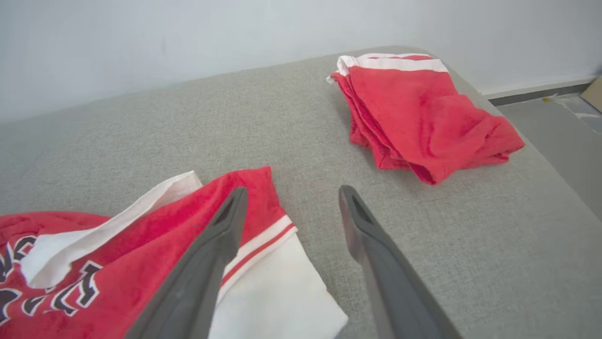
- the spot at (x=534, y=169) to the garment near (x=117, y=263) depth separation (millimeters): 84
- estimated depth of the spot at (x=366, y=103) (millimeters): 213
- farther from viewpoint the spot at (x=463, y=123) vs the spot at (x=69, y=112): spot at (x=69, y=112)
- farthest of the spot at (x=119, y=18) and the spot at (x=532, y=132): spot at (x=532, y=132)
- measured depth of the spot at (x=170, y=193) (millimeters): 184
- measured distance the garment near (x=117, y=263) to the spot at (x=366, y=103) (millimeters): 234
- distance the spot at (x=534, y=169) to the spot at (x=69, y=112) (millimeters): 608
